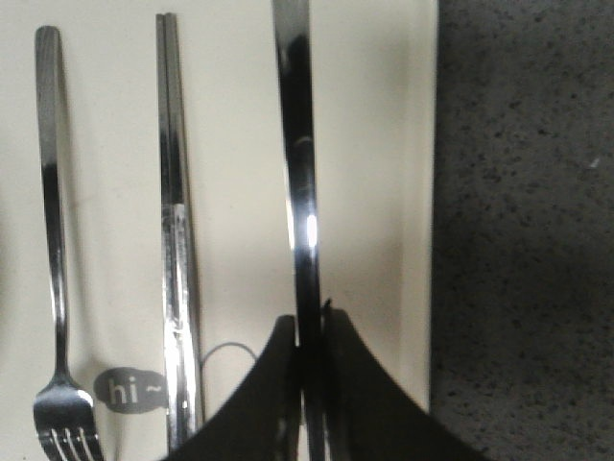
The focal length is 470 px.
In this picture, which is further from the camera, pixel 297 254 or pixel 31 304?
pixel 31 304

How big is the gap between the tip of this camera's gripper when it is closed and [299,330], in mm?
16

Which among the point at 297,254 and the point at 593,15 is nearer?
the point at 297,254

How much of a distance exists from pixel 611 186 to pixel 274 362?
150 mm

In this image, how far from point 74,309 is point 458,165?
162 mm

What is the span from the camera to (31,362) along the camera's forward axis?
0.194 metres

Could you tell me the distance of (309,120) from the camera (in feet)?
0.276

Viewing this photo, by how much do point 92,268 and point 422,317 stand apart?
0.428ft

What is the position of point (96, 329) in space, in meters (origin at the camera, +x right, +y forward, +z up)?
(-0.083, 0.191, -0.044)

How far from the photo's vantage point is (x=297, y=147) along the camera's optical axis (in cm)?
8.7

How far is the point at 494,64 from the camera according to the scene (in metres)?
0.179

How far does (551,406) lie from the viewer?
0.173 meters

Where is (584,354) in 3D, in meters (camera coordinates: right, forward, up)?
(0.102, 0.173, -0.049)

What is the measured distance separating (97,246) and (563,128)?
18.5 centimetres

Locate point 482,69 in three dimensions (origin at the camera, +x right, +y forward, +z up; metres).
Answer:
(0.067, 0.179, 0.056)

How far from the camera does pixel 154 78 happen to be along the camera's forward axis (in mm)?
190

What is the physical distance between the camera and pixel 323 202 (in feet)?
0.600

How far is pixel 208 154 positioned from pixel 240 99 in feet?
0.082

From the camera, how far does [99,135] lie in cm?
19.2

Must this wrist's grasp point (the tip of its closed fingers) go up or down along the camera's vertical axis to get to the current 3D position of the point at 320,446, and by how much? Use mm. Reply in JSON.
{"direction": "down", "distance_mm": 23}

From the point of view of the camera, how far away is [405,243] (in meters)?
0.176

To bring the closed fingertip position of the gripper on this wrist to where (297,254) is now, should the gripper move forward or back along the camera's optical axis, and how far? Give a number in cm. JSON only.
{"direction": "back", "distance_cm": 2.1}

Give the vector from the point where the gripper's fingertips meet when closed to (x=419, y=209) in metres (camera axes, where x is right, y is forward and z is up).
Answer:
(0.039, 0.054, 0.035)

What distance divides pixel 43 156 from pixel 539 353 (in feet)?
0.676

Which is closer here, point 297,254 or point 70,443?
point 297,254
